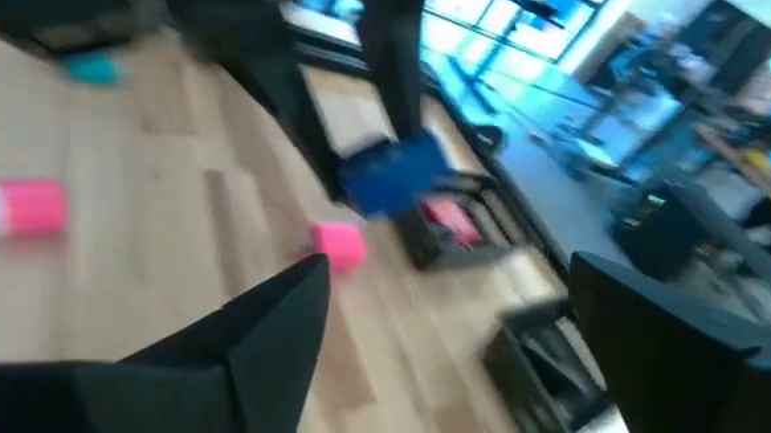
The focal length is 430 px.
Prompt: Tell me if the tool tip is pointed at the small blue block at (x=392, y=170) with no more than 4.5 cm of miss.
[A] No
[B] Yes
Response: [B]

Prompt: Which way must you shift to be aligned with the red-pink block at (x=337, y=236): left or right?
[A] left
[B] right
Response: [A]

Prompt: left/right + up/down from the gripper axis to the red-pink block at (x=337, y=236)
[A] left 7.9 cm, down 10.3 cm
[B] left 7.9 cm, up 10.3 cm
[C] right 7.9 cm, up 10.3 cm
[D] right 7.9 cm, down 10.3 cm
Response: [A]

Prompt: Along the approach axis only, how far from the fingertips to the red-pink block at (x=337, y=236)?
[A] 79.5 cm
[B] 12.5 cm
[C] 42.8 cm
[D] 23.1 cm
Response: [D]

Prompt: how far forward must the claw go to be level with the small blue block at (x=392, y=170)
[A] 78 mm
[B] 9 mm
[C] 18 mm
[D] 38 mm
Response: [D]

